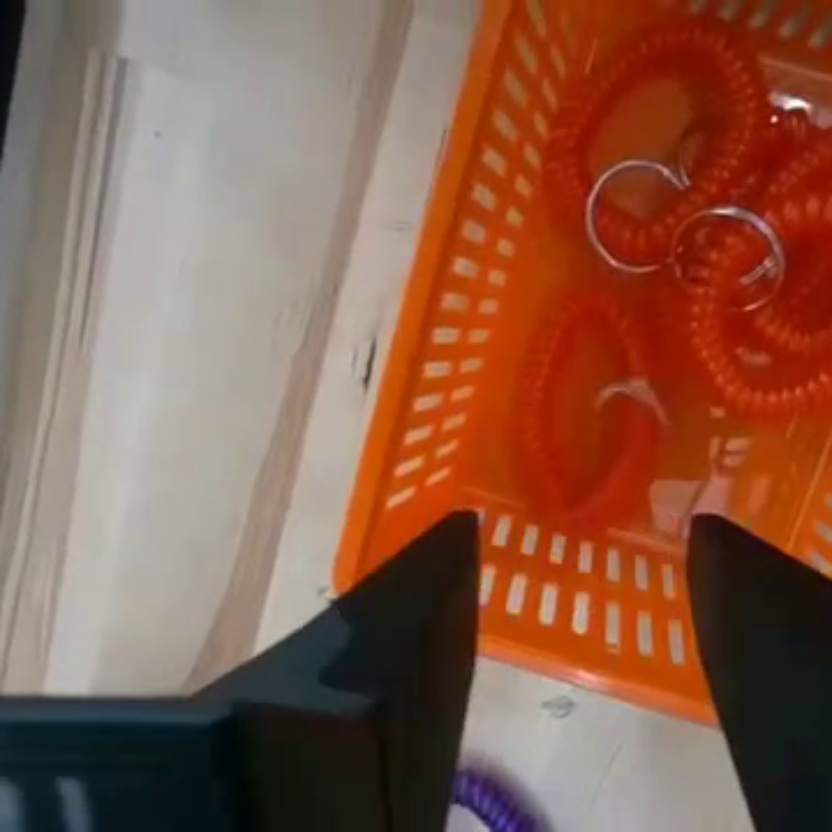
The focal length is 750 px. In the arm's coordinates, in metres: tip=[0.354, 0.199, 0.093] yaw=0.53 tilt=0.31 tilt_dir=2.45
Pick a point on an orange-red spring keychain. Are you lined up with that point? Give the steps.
Orange-red spring keychain: at (595, 504)
Going straight down, the gripper lands at: (607, 480)
Gap right in the image ≈ -0.003 m
Gap up in the image ≈ -0.005 m
Image right, in the arm's axes = (cos(yaw), sin(yaw)) = (cos(0.53), sin(0.53)) = (0.863, 0.506)
Image up, in the arm's axes = (-sin(yaw), cos(yaw)) = (-0.506, 0.863)
Move = gap right × image right + gap up × image up = -0.003 × (0.863, 0.506) + (-0.005) × (-0.506, 0.863) = (0.000, -0.006) m
Goal = tip + move = (0.354, 0.199) + (0.000, -0.006) = (0.354, 0.193) m
Distance to move = √(0.000² + (-0.006)²) = 0.006 m
Lined up (within 0.02 m)? 0.006 < 0.02, so yes
